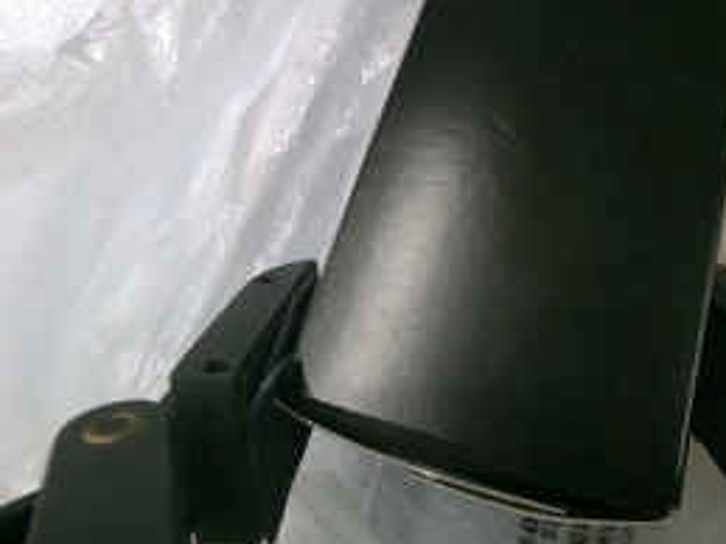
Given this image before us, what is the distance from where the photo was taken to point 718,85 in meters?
0.078

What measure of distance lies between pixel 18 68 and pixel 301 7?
8.0 centimetres

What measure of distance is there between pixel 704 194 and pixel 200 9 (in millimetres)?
145

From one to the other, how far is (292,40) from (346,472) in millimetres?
111

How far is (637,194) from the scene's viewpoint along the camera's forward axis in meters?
0.078

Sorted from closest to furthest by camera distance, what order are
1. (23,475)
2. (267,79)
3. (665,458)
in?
(665,458), (23,475), (267,79)

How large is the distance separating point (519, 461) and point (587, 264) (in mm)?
27

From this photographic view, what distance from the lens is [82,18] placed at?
180 millimetres

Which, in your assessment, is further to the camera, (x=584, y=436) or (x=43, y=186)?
(x=43, y=186)

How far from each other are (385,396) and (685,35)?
65 millimetres

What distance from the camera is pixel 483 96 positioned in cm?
8.6

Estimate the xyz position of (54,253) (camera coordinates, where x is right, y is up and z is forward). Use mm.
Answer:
(-73, 4, 156)

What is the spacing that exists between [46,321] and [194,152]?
0.172ft

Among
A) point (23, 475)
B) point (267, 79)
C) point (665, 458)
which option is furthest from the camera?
point (267, 79)

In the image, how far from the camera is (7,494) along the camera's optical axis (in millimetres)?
138

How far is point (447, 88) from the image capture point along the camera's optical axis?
0.287 feet

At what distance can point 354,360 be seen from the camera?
8.2 centimetres

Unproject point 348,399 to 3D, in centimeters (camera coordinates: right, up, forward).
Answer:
(-0.2, -1.7, 8.0)

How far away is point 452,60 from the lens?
8.8cm

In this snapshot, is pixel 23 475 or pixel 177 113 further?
pixel 177 113

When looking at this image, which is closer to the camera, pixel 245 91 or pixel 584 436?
pixel 584 436

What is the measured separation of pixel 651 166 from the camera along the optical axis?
3.07 inches

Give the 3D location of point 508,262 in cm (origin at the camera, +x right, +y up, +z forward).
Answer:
(2.0, 0.1, 8.1)
